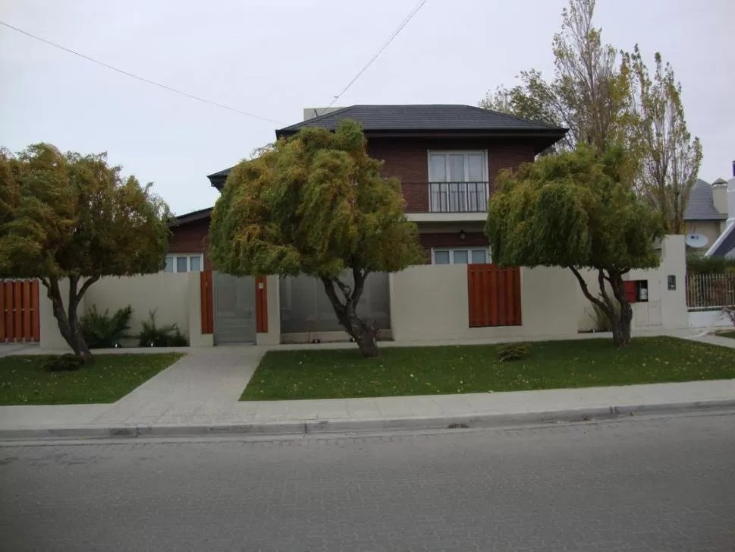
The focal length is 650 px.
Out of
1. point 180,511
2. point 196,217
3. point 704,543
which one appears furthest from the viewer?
point 196,217

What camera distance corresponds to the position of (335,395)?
10.2m

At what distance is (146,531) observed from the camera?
4.99 meters

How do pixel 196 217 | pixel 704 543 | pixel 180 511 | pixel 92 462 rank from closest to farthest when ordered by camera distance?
pixel 704 543 < pixel 180 511 < pixel 92 462 < pixel 196 217

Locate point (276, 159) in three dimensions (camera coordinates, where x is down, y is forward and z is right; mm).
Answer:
(-2318, 12806, -1806)

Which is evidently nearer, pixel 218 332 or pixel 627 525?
pixel 627 525

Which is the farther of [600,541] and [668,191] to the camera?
[668,191]

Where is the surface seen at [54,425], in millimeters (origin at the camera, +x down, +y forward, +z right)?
(1971, 8518, -4123)

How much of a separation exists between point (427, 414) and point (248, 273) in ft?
15.8

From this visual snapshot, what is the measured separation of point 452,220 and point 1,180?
12.1m

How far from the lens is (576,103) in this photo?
25354 mm

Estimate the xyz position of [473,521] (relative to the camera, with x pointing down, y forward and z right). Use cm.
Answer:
(193, 507, 83)

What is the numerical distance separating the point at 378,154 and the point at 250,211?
8.87 meters

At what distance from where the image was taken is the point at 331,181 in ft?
38.1

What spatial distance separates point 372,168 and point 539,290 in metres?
6.64

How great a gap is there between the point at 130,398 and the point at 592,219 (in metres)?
8.92

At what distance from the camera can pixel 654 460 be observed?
265 inches

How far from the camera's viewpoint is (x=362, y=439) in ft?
26.6

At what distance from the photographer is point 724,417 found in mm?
8857

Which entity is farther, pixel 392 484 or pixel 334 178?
pixel 334 178

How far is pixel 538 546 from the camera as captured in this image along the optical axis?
4558mm

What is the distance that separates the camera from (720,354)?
43.6 feet

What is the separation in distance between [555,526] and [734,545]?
1206 millimetres
